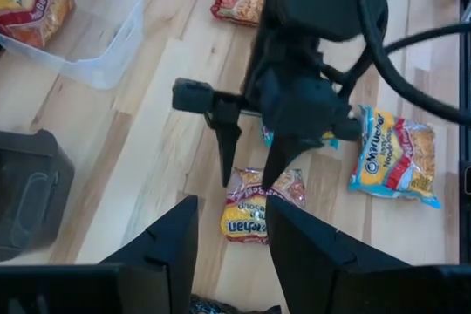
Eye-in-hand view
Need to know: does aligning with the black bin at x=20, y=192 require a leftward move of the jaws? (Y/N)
Y
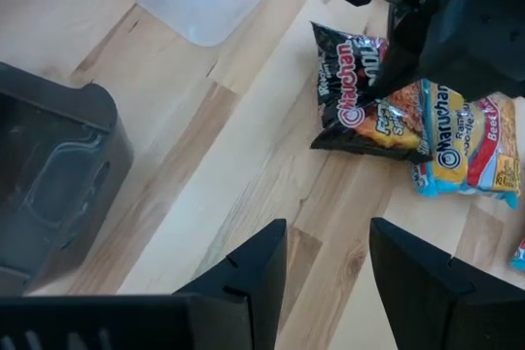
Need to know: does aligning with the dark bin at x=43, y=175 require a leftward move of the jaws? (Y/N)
Y
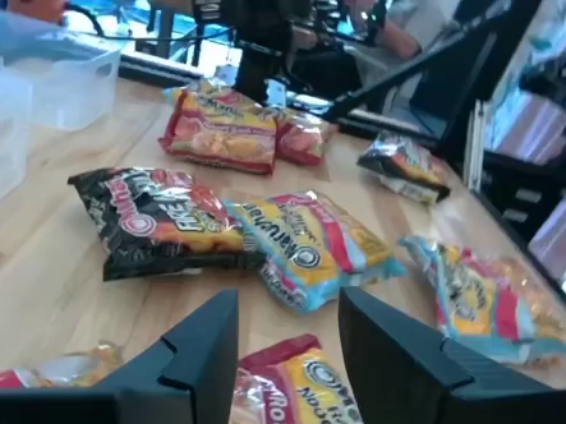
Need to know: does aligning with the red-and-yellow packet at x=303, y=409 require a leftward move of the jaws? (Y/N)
N
